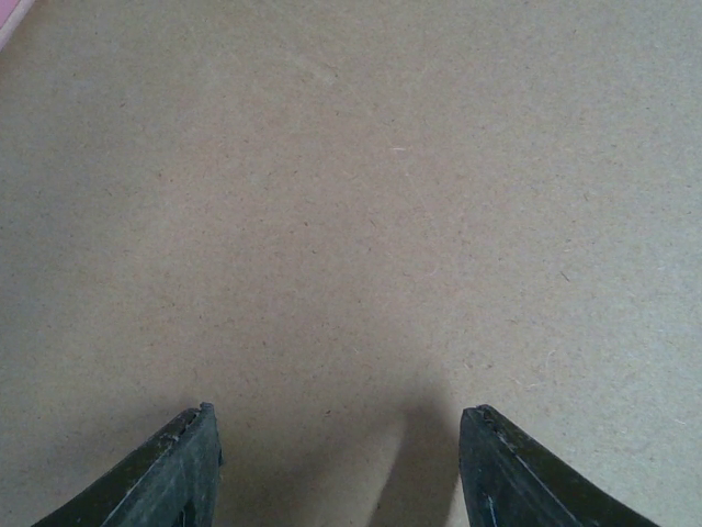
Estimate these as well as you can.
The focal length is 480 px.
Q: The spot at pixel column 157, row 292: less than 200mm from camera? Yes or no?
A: Yes.
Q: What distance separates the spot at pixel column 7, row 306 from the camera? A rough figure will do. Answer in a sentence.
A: The distance from the camera to the spot at pixel column 7, row 306 is 100mm.
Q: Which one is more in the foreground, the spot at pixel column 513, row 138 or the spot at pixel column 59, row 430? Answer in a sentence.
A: Comparing the spot at pixel column 513, row 138 and the spot at pixel column 59, row 430, the smaller distance from the camera belongs to the spot at pixel column 59, row 430.
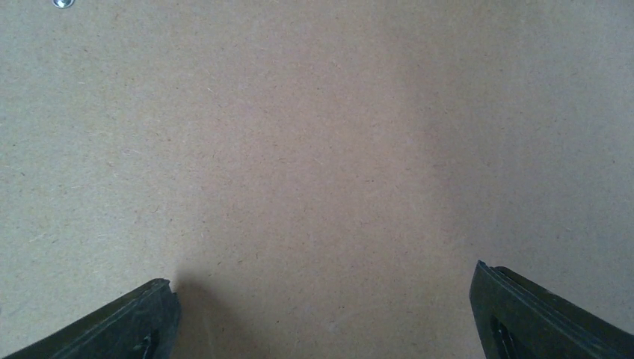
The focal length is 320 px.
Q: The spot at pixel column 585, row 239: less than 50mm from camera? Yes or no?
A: No.
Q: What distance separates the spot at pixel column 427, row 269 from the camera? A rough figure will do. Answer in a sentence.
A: The distance from the camera to the spot at pixel column 427, row 269 is 112mm.
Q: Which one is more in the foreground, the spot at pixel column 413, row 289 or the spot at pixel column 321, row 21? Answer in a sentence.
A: Comparing the spot at pixel column 413, row 289 and the spot at pixel column 321, row 21, the smaller distance from the camera belongs to the spot at pixel column 413, row 289.
